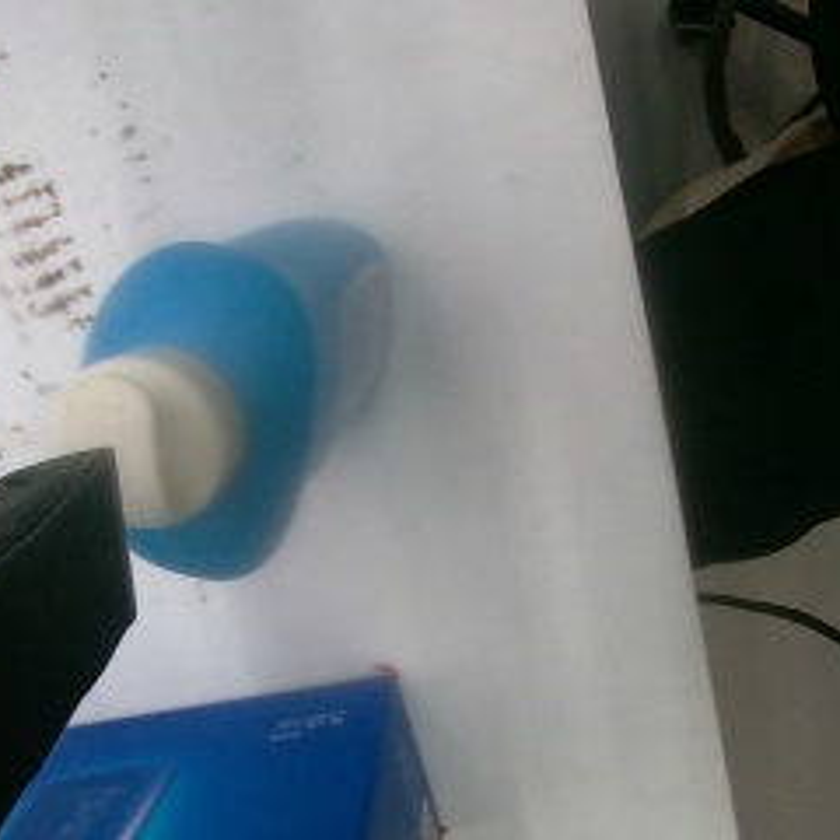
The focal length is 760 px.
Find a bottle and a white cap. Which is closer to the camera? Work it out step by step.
Bottle: pixel (232, 358), depth ≈ 15.1 cm
White cap: pixel (152, 407), depth ≈ 12.7 cm
Compare the depths: 12.7 < 15.1
Closer: white cap
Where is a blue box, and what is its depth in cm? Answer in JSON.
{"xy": [288, 764], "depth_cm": 31.4}
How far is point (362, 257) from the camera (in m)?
0.30
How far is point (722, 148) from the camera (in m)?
0.76
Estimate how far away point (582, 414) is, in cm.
32.1
